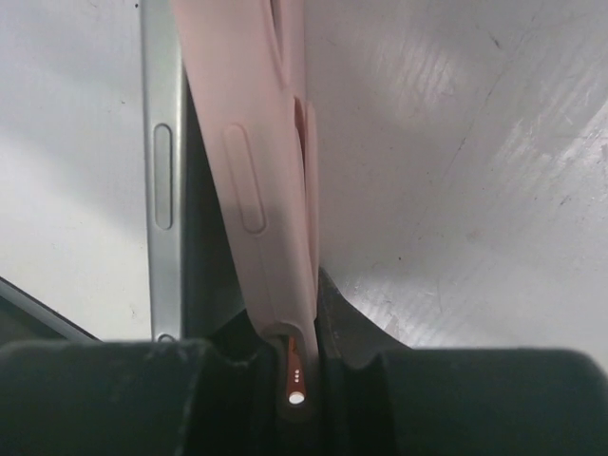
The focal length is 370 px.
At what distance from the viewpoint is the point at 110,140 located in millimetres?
165

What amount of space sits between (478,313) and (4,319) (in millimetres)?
317

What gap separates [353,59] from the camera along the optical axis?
0.374ft

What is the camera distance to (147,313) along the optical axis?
0.678 ft

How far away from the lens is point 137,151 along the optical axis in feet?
0.531

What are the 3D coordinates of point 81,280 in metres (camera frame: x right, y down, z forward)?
(-0.134, 0.028, 0.220)

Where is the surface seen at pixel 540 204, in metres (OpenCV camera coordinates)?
(0.071, -0.009, 0.111)

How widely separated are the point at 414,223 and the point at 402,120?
1.39 inches

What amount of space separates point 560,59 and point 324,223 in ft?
0.281

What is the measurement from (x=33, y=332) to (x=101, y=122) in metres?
0.191

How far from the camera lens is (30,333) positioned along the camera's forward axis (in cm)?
26.7

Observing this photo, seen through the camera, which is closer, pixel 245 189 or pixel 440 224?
pixel 245 189

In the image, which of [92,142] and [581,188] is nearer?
[581,188]

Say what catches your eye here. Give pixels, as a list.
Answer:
- phone (163, 190)

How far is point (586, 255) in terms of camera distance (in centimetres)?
11.2

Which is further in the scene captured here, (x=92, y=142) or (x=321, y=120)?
(x=92, y=142)

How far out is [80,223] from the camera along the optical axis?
7.81 inches

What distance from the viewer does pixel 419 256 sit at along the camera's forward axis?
132 mm
